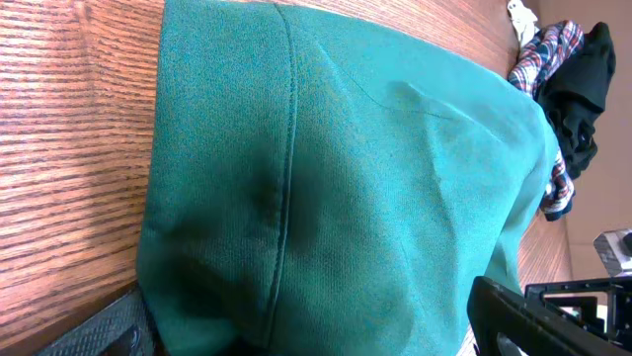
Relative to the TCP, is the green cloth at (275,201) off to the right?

No

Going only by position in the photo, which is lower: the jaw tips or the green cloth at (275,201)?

The jaw tips

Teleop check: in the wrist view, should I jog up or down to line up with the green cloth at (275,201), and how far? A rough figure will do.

Up: 2 centimeters

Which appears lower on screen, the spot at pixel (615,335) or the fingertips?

The spot at pixel (615,335)

